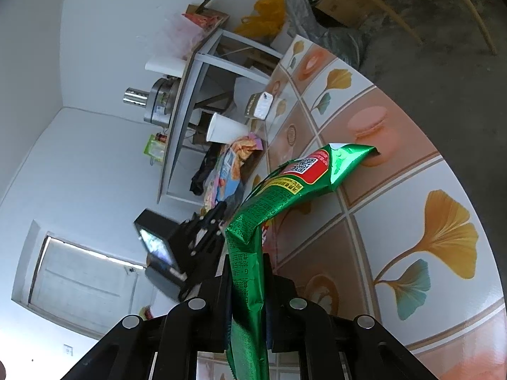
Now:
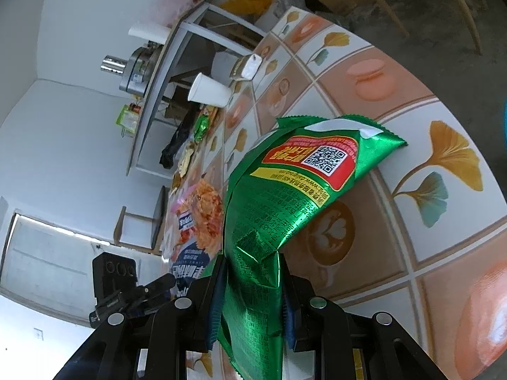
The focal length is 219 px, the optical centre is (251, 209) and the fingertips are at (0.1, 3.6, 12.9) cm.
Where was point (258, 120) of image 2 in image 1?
[269, 169]
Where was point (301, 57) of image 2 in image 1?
[306, 101]
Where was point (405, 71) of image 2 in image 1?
[408, 119]
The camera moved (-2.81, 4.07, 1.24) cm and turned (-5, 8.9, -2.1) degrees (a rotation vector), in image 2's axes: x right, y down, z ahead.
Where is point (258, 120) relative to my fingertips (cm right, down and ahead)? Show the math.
Same point in image 1: (269, 169)
Lens distortion: too large to triangulate
Estimated depth: about 28.2 cm
Right of the camera: about 1.0 cm
Down from the camera: about -12.1 cm
From the fingertips = (right, down, depth) - fingertips = (1.0, -12.1, 28.2) - (0.1, 3.6, 12.9) = (0.9, -15.7, 15.3) cm
Would closing now pinch that exact spot? no
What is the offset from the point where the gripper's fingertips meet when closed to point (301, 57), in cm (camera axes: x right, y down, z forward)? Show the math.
Same point in image 1: (306, 101)
Lens distortion: too large to triangulate
Estimated depth: about 22.7 cm
Right of the camera: about 6.5 cm
Down from the camera: about -19.5 cm
From the fingertips = (right, down, depth) - fingertips = (6.5, -19.5, 22.7) - (0.1, 3.6, 12.9) = (6.4, -23.1, 9.8) cm
Would closing now pinch that exact spot? no
